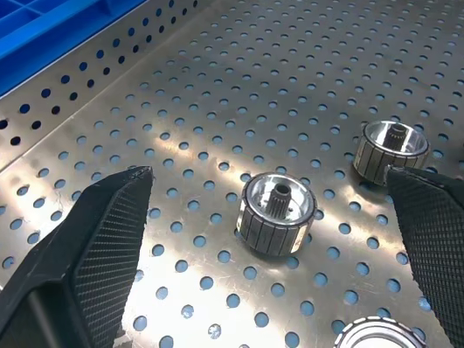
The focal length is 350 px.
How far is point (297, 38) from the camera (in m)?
0.313
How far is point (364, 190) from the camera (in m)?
0.214
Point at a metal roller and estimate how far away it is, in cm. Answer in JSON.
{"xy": [278, 205], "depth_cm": 17.3}
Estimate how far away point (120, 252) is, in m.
0.075
